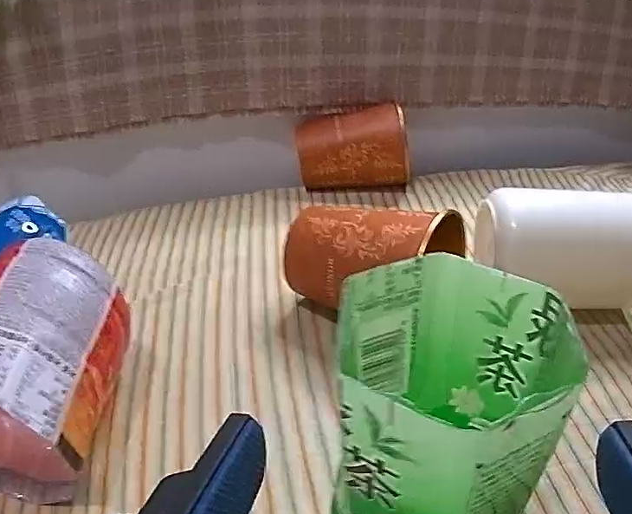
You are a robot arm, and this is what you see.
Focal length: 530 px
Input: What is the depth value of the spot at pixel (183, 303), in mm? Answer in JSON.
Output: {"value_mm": 319}
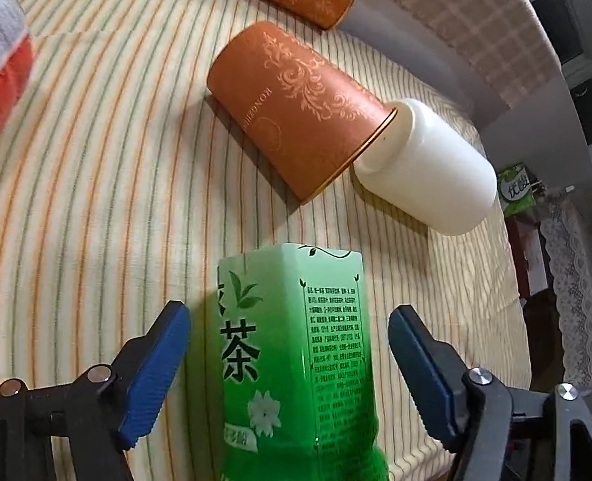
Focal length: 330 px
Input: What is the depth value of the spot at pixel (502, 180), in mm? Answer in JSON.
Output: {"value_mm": 712}
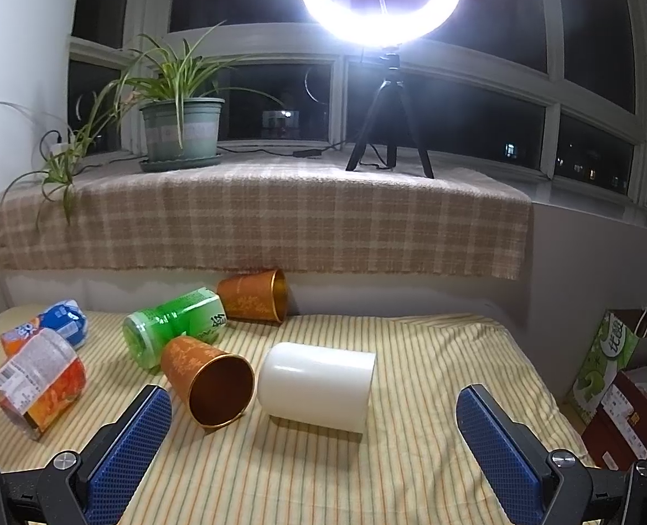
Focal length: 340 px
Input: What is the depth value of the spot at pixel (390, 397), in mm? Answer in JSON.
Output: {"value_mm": 329}
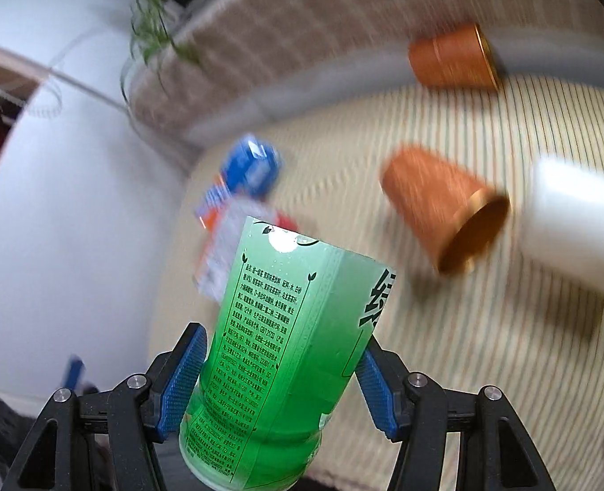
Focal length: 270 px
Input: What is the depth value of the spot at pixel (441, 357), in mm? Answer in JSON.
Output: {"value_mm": 170}
